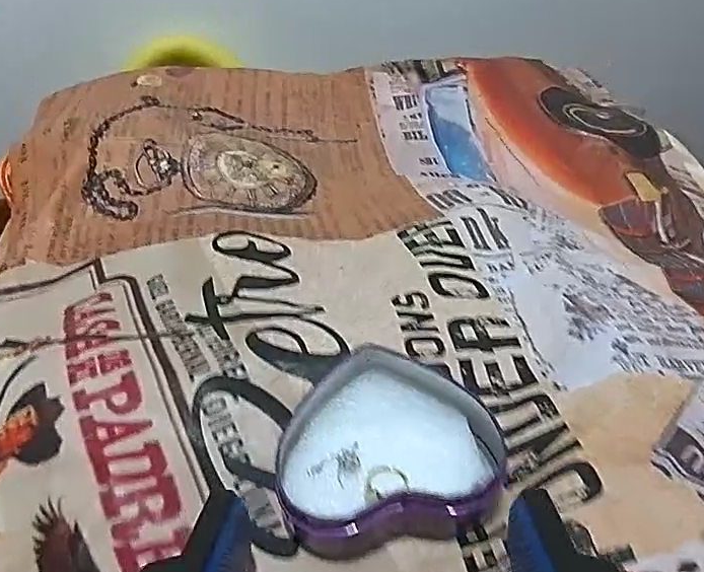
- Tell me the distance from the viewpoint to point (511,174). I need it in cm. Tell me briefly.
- Looks like 67cm.
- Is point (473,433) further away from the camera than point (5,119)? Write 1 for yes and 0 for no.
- 0
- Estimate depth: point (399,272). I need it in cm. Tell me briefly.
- About 41cm from the camera.
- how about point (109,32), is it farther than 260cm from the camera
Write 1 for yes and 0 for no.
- 0
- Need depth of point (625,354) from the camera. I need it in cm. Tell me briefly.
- 32cm or so.
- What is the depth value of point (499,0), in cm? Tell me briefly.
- Approximately 138cm.
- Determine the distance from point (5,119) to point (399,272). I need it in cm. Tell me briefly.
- I get 127cm.
